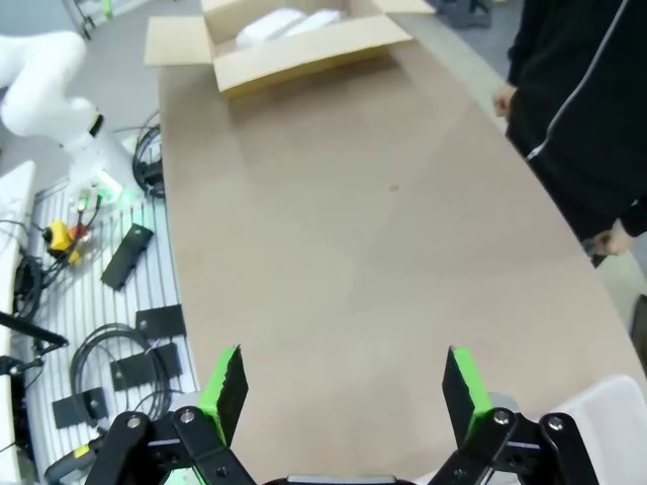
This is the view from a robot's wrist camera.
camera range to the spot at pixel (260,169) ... 0.595 m
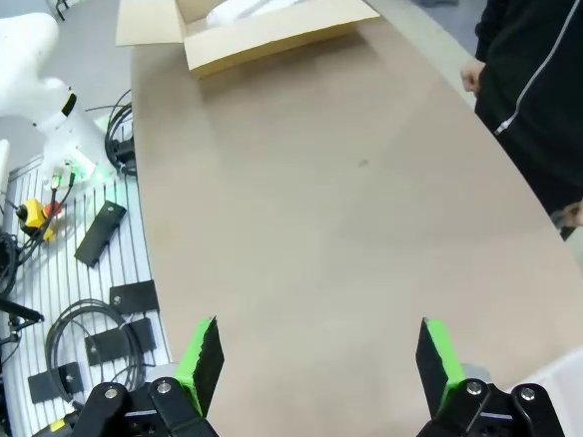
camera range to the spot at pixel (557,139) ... 0.477 m
